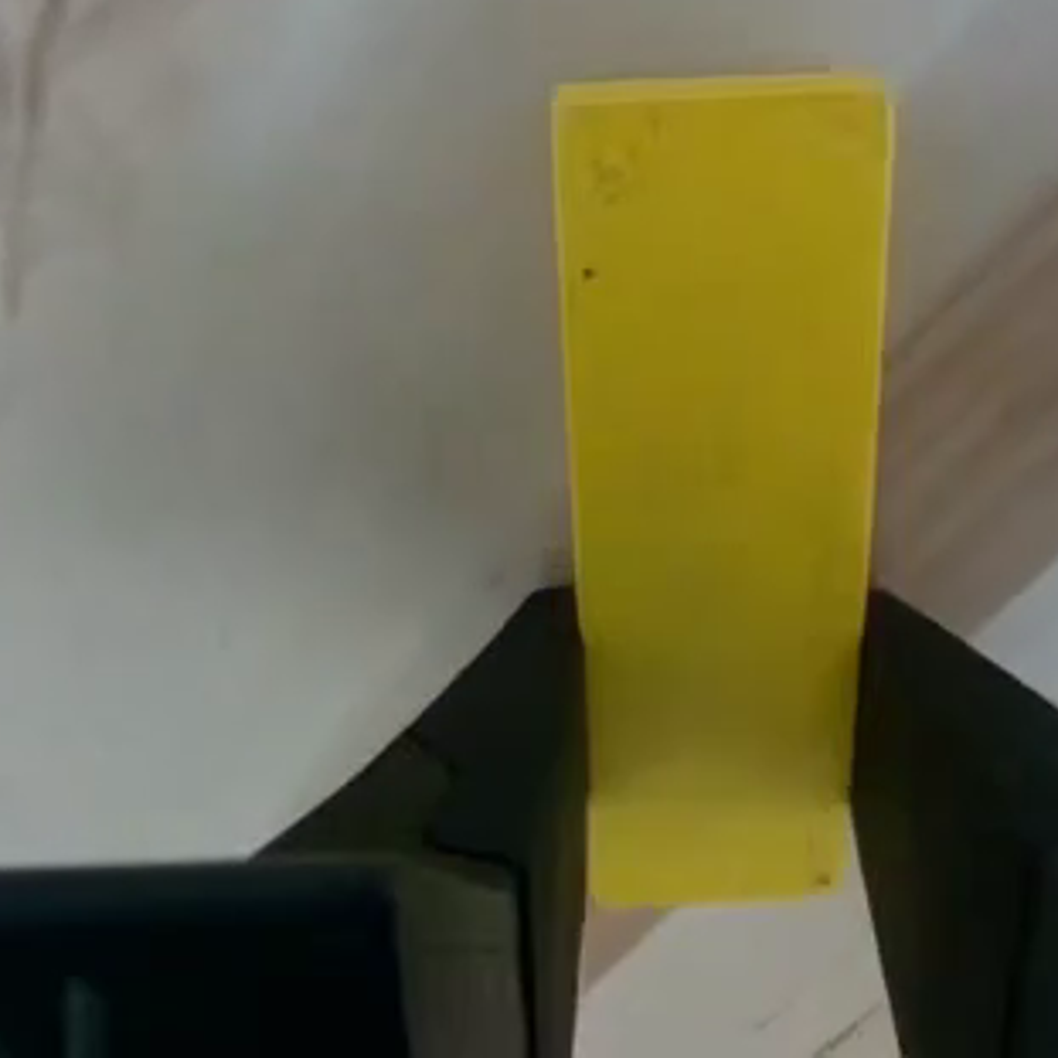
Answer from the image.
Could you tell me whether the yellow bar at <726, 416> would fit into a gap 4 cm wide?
Yep.
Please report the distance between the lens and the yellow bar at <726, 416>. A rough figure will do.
9 cm or so.
